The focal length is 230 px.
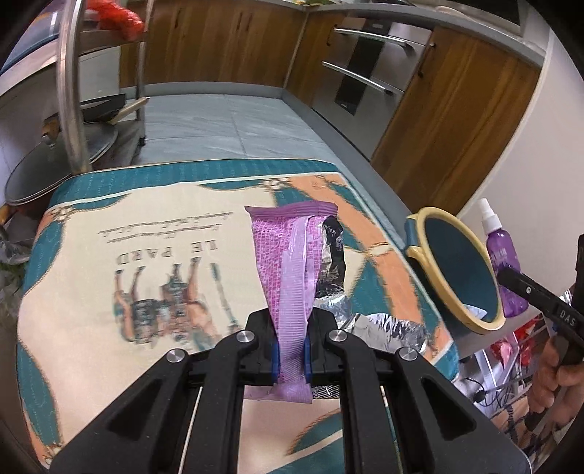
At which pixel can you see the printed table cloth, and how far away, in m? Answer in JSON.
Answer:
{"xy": [145, 256], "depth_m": 0.197}

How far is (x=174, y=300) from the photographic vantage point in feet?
0.591

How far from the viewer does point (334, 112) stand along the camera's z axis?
95.7 cm

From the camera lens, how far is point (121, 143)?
49.4 centimetres

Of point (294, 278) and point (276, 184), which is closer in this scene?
point (294, 278)

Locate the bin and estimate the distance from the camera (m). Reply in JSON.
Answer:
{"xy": [430, 218], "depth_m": 0.364}

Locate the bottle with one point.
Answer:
[501, 256]

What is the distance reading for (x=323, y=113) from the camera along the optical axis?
3.405ft

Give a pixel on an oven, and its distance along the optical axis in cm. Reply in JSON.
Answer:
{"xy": [364, 76], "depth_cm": 71.6}

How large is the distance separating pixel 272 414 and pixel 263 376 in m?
0.117

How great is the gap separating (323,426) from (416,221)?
1.008 ft

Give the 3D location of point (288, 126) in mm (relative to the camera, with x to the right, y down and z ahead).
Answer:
(-6, -610, 1108)

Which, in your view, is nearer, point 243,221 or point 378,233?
point 243,221

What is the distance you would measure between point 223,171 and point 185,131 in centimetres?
74.0

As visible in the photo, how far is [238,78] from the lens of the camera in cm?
123.5

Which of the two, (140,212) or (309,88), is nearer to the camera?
(140,212)

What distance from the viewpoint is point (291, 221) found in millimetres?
104

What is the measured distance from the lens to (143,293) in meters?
0.173

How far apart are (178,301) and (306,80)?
4.615ft

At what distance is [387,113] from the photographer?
0.670 meters

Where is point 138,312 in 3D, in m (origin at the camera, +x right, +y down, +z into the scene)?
(-0.134, 0.065, 0.160)

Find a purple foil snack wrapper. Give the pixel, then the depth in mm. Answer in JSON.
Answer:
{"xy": [288, 261], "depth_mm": 91}

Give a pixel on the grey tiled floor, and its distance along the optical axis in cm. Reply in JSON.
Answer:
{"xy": [226, 124], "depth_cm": 95.9}
